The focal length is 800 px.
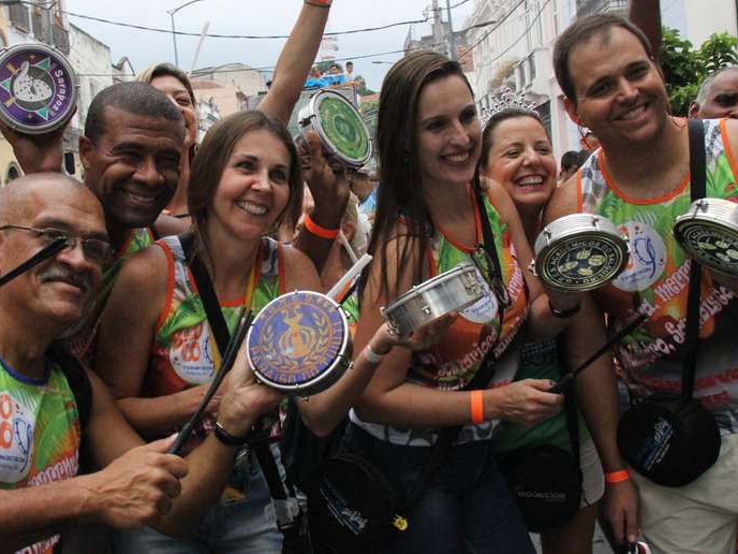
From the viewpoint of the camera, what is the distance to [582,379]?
3396mm

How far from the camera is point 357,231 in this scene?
209 inches

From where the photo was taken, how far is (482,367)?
3.11m

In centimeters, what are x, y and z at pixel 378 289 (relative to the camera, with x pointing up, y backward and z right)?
(-5, -299, 3)

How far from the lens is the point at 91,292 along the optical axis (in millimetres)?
2670

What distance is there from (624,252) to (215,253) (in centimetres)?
151

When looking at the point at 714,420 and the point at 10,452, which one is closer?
the point at 10,452

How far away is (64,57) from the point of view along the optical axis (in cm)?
345

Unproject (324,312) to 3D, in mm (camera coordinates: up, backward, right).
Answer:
(-111, -2466, -137)

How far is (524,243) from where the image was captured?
11.0 feet

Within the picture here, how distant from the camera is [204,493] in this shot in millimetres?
2629

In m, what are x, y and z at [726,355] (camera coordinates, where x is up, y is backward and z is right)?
(-0.30, -3.06, 1.37)

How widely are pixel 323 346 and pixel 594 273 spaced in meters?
1.03

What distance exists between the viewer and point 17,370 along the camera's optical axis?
2503 millimetres

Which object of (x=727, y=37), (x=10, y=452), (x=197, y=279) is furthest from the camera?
(x=727, y=37)

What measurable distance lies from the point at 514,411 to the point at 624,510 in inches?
30.9

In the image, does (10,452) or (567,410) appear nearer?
(10,452)

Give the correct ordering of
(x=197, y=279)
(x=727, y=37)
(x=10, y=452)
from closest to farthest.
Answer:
(x=10, y=452) < (x=197, y=279) < (x=727, y=37)

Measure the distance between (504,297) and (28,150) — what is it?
1978 mm

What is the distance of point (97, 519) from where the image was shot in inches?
90.3

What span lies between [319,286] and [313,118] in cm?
84

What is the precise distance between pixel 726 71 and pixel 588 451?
3079 mm
